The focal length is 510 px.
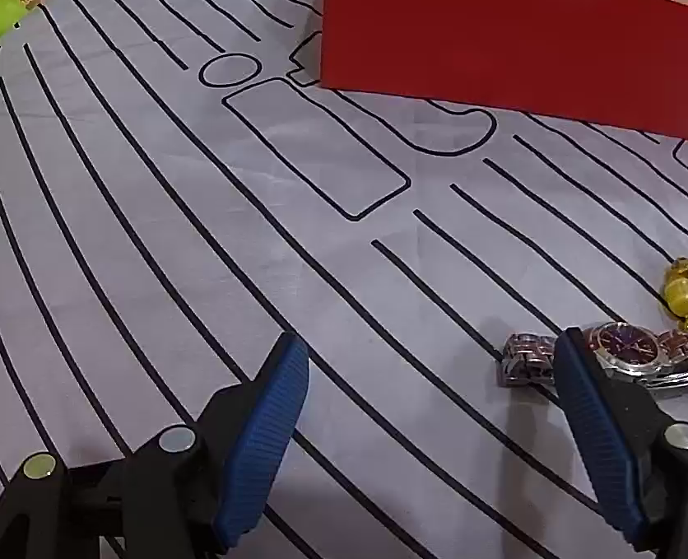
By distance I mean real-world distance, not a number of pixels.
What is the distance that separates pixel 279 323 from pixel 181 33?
0.154 metres

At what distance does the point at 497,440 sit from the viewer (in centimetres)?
12.1

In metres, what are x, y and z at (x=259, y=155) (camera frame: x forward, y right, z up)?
(0.168, -0.030, 0.041)

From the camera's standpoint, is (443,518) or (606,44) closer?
(443,518)

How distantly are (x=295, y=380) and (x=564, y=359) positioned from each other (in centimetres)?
6.1

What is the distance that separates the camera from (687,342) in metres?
0.124

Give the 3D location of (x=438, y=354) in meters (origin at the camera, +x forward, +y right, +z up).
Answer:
(0.134, 0.025, -0.020)

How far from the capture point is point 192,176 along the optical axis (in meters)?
0.162

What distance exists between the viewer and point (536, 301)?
0.467ft

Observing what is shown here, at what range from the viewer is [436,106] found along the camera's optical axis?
0.186 m

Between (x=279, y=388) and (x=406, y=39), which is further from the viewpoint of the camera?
(x=406, y=39)

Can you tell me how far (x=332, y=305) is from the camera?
0.141 metres

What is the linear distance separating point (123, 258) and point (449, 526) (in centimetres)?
11.6

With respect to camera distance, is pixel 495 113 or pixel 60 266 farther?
pixel 495 113

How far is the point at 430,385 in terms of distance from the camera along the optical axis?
0.129 meters

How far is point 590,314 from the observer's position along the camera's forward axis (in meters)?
0.140

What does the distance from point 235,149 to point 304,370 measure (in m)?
0.086

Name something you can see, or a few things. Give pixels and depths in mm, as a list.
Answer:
- silver watch (633, 359): 123 mm
- open red box (559, 58): 162 mm
- striped sheet (98, 248): 146 mm
